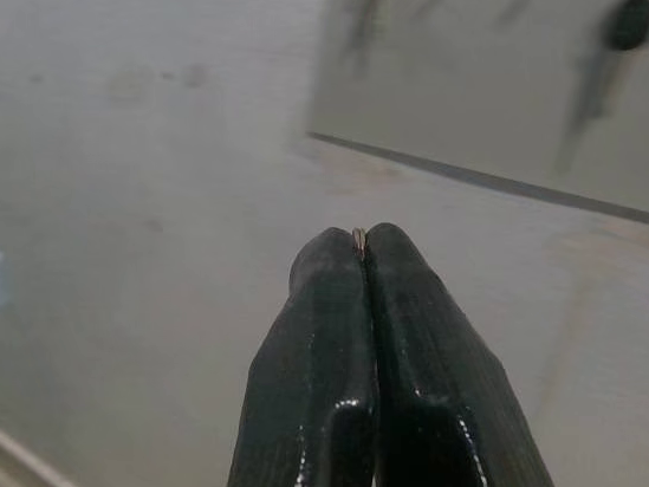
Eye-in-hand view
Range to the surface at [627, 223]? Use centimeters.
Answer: 37.5cm.
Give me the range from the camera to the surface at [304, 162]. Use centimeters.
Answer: 46.9cm.
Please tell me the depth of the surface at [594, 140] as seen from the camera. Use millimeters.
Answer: 363mm.
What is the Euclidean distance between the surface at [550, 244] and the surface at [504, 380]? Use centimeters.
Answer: 37.5cm.
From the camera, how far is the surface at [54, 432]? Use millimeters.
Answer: 848mm.
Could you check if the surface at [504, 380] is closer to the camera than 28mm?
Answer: No.
